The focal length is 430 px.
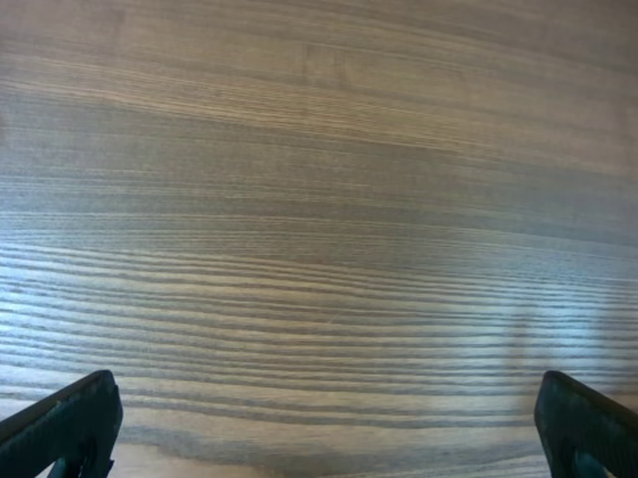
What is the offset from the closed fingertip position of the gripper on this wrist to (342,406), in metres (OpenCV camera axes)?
(0.015, 0.086, 0.211)

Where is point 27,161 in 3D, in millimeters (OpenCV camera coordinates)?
(-211, -56, 315)

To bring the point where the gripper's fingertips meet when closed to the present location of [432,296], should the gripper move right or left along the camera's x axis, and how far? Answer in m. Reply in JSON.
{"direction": "right", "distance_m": 0.092}

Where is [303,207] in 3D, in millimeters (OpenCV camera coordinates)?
(-12, -25, 353)

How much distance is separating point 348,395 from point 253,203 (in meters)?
0.162

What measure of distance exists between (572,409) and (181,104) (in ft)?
1.163

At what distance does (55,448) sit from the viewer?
0.075 metres

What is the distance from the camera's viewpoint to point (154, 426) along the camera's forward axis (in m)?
0.276

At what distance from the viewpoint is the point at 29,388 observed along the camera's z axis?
10.55 inches

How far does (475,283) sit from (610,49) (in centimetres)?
39.5

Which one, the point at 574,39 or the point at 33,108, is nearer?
the point at 33,108

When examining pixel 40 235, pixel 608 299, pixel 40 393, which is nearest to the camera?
pixel 40 393

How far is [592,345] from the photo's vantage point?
14.57 inches

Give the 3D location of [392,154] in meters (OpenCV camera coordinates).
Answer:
(0.067, -0.077, 0.391)

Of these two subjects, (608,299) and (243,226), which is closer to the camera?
(243,226)

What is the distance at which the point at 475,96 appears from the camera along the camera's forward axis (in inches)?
17.39

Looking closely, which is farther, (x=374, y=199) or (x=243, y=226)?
(x=374, y=199)

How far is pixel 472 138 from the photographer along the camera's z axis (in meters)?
0.420

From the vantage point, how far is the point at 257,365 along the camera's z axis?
30.3cm

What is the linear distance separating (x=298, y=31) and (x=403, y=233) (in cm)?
22.3

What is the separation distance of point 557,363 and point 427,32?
35.3 centimetres

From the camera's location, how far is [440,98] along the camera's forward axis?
0.429 meters

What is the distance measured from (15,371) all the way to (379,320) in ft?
0.801

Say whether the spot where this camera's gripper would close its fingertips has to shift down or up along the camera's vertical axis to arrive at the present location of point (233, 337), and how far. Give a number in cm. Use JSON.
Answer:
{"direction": "down", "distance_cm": 3.6}

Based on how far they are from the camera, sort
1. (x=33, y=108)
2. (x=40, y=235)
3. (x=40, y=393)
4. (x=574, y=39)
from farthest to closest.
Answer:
(x=574, y=39) → (x=33, y=108) → (x=40, y=235) → (x=40, y=393)

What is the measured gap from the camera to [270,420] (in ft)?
0.959

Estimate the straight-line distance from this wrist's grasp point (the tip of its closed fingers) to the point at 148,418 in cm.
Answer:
22.8
